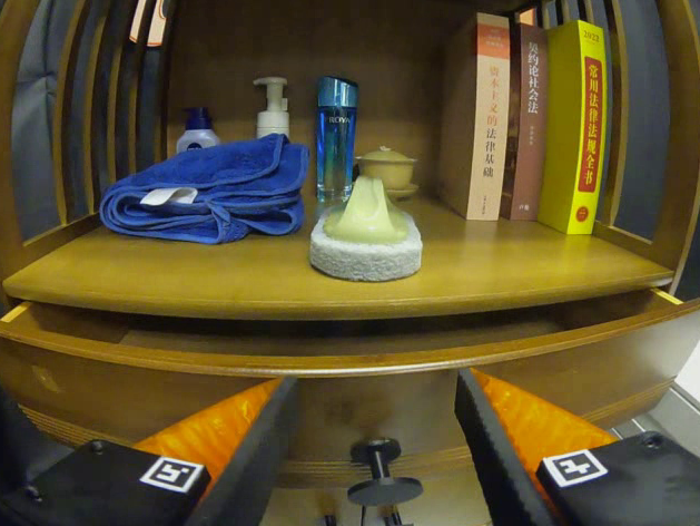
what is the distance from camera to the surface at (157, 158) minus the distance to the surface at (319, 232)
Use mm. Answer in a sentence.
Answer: The gap is 204 mm.
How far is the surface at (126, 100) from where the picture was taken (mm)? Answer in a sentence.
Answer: It's 328 mm away.
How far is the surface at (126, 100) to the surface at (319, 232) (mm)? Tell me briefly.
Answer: ~323 mm
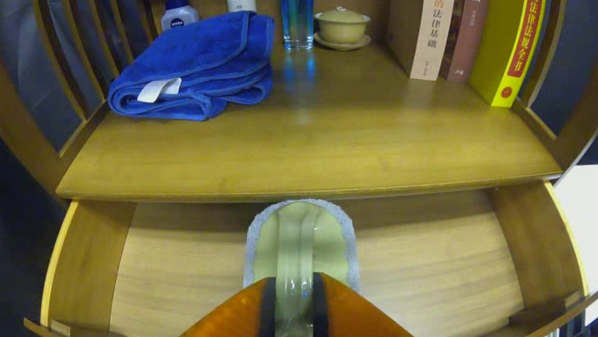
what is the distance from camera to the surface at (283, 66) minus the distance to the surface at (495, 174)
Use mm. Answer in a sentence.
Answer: The gap is 149 mm.
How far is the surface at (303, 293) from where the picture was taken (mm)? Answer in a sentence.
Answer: It's 129 mm away.
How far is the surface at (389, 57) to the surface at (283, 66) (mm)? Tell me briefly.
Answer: ~162 mm
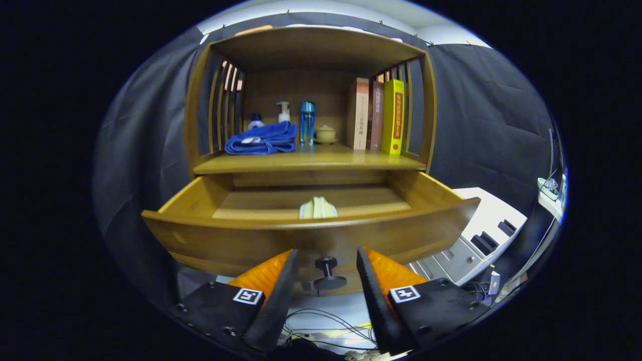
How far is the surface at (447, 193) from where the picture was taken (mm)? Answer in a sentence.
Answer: It's 267 mm away.
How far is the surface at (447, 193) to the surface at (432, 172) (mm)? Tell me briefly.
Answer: ~801 mm
